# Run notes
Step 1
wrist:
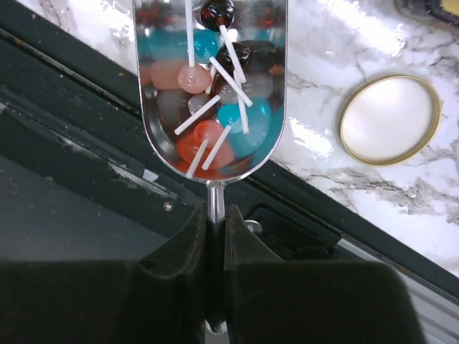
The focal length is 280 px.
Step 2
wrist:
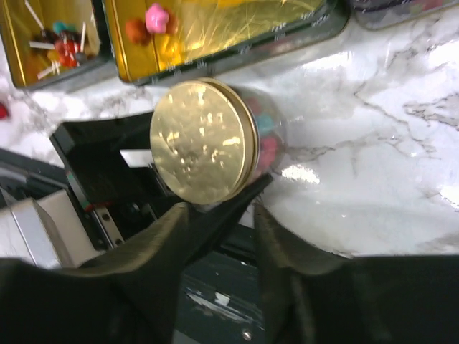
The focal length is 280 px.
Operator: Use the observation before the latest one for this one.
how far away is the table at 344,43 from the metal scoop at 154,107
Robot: 7.4 in.
